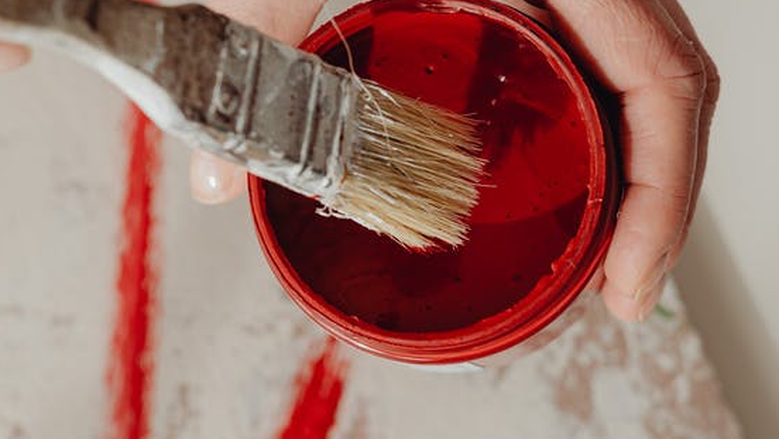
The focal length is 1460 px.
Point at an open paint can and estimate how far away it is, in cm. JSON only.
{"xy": [511, 208], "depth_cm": 32.2}
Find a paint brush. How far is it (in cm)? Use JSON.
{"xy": [96, 20], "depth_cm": 24.7}
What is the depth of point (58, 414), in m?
0.408
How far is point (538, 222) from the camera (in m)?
0.321
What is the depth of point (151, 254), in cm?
42.6
